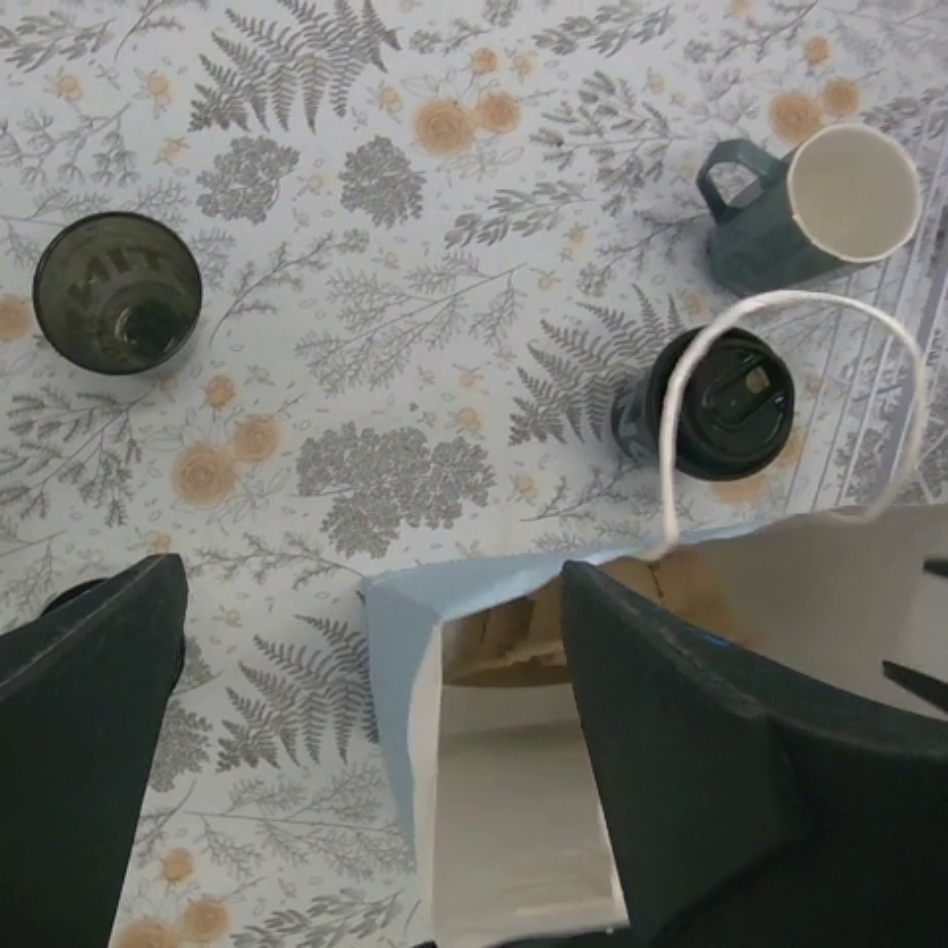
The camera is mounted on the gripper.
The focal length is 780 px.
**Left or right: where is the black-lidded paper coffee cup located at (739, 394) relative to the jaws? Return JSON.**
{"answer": "right"}

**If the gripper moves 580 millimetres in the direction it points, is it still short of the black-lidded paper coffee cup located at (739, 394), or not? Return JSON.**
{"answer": false}

